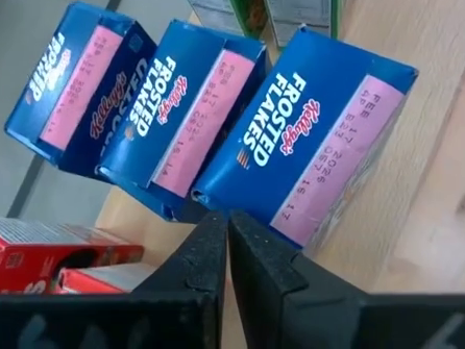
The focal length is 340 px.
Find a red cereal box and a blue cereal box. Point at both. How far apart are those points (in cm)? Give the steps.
Red cereal box: at (2, 255), depth ≈ 14.4 cm
Blue cereal box: at (91, 69), depth ≈ 14.3 cm
Gap across the image ≈ 8.9 cm
Depth gap = 14.4 - 14.3 = 0.1 cm
Straight-line distance = sqrt(gap across the image^2 + depth gap^2) = sqrt(8.9^2 + 0.1^2) = 8.9 cm
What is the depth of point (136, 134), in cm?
12.6
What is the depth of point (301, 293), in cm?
5.8
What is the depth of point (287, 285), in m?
0.061
